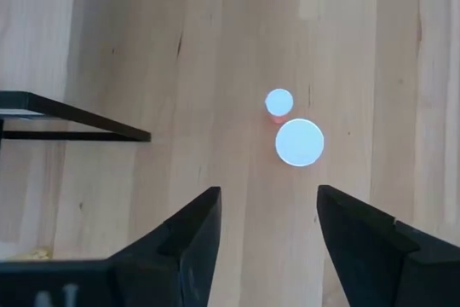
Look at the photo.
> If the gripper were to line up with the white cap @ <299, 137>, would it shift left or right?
right
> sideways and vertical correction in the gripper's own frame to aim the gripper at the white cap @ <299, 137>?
right by 40 millimetres and down by 25 millimetres
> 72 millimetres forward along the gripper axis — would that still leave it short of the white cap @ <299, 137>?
yes
